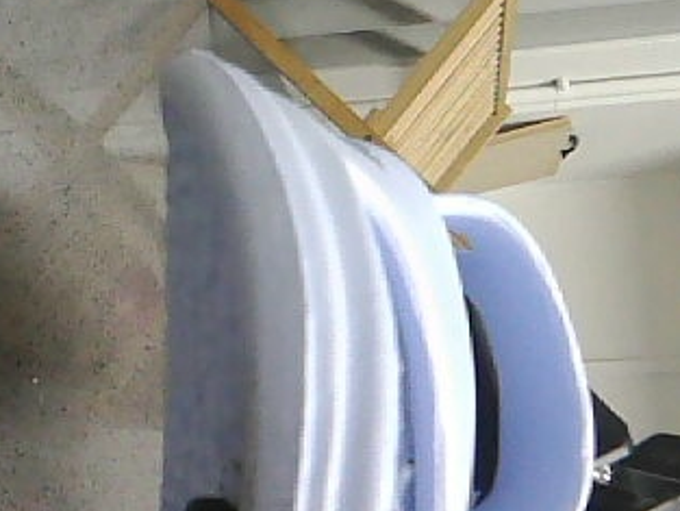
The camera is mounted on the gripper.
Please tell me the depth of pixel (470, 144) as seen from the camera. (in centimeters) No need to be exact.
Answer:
Roughly 125 cm
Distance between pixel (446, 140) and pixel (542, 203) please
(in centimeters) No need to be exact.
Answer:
Roughly 74 cm
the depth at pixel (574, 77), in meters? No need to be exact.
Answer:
Roughly 1.32 m
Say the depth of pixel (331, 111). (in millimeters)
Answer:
Roughly 861 mm
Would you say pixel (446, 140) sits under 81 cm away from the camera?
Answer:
Nope
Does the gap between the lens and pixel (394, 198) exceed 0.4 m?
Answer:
Nope
